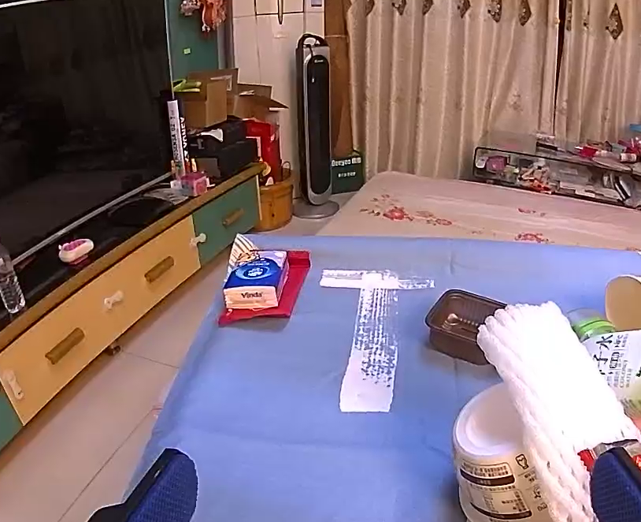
1. Can you tell me whether point (332, 72) or point (240, 269) is closer to the camera?
point (240, 269)
2. Find the distance between point (210, 162) and point (46, 180). Answer in meters. Number only.
0.75
3. distance point (240, 269) and point (332, 72)
Answer in meters. Number only.
2.39
4. quick check: point (46, 180) or point (210, 162) closer to cam?
point (46, 180)
5. Can you tell me which is farther away, point (45, 446) or point (359, 49)?
point (359, 49)
6. distance camera point (268, 113)
Answer in meters. Number only.
2.40
